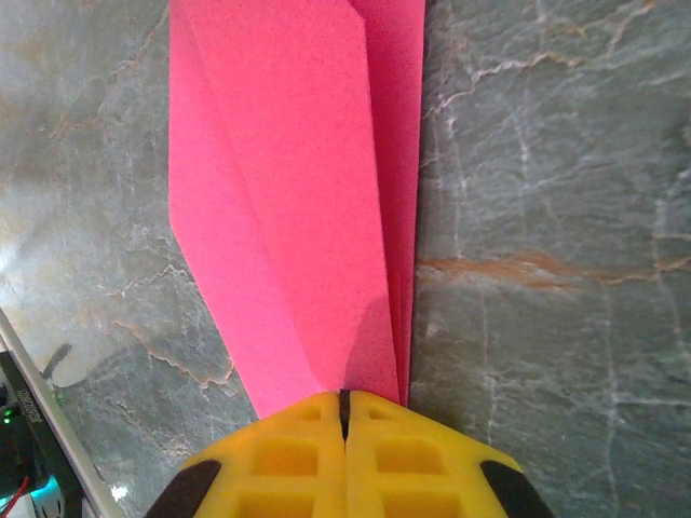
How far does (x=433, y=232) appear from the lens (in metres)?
0.08

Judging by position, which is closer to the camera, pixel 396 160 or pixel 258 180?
pixel 396 160

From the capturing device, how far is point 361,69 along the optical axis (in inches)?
3.12

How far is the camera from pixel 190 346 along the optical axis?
0.14m

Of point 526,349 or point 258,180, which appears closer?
point 526,349

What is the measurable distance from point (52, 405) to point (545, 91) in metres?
0.36

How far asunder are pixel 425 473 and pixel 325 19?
86mm

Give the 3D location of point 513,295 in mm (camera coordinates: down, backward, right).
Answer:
(6, -69, 27)

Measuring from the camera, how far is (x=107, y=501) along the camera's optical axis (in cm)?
23.3

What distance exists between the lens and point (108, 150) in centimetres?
17.5

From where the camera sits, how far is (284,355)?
10.8 centimetres

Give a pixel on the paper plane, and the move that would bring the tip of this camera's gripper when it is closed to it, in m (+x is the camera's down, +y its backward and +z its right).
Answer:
(302, 195), offset (-0.049, -0.002, -0.011)

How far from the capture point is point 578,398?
0.06 meters

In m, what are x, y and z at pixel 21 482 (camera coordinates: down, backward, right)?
(0.163, -0.301, -0.236)

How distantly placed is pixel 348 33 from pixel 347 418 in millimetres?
72

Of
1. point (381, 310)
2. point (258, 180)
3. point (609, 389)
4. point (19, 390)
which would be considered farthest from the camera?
point (19, 390)

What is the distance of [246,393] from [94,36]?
0.16 meters

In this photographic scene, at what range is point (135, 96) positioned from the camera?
0.15m
